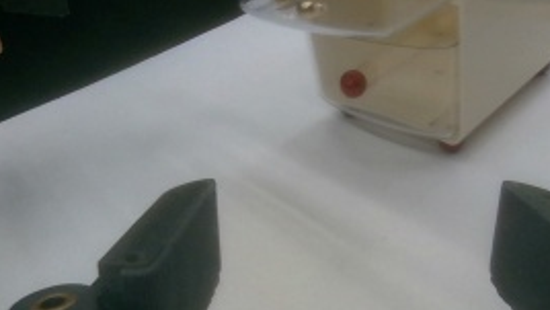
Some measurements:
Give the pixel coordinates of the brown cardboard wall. Not in frame.
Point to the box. (436, 25)
